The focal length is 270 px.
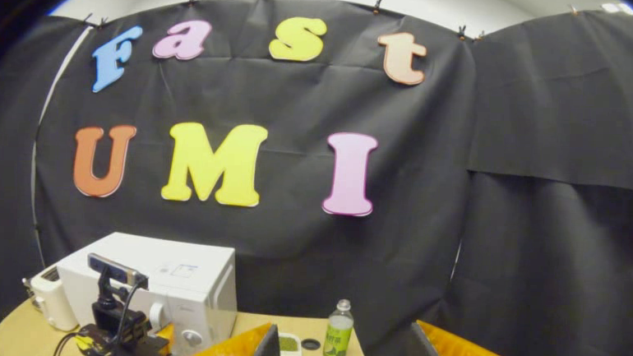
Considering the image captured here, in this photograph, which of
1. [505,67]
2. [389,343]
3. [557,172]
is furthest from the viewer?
[389,343]

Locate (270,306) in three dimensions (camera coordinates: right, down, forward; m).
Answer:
(-0.177, 0.510, 0.830)

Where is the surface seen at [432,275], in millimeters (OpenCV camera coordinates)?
(429, 399, 846)

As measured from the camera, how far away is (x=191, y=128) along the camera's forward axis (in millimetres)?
850

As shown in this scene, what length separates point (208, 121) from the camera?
2.812 feet

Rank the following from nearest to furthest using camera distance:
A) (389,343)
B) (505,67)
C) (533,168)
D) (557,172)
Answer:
(557,172) < (533,168) < (505,67) < (389,343)

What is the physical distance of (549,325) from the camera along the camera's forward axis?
370mm

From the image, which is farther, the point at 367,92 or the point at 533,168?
the point at 367,92

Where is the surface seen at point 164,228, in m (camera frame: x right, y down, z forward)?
(-0.548, 0.174, 0.816)

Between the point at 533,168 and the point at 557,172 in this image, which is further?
the point at 533,168

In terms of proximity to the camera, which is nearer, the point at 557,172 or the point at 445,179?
the point at 557,172

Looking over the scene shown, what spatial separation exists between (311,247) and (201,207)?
41.1 cm

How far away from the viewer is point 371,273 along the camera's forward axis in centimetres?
85.0

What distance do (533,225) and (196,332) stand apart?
2.920ft

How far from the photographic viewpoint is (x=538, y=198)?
0.55 meters

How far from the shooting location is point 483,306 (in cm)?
62.5

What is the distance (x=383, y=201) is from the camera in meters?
0.87

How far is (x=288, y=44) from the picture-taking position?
0.89 m

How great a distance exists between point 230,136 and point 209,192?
228 mm

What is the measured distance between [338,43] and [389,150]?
522mm

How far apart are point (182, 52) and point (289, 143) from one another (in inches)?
24.90

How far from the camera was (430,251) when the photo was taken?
844mm

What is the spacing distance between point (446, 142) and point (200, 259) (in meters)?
0.91
